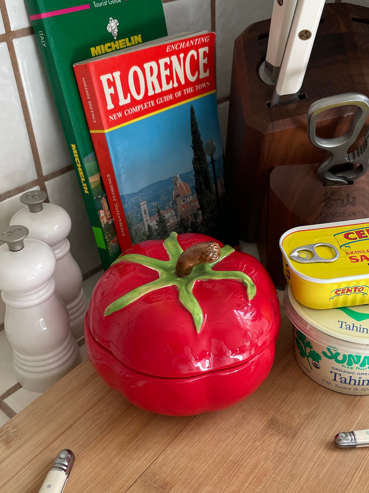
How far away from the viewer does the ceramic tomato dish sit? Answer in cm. 49.3 cm
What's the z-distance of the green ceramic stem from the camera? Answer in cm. 51.8 cm
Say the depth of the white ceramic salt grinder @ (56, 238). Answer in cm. 58.7 cm
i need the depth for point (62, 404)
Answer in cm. 55.5 cm
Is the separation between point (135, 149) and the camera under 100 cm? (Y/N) Y
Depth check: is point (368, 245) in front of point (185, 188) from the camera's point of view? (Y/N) Y
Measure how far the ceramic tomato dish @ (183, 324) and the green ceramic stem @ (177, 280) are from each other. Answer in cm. 4.0 cm
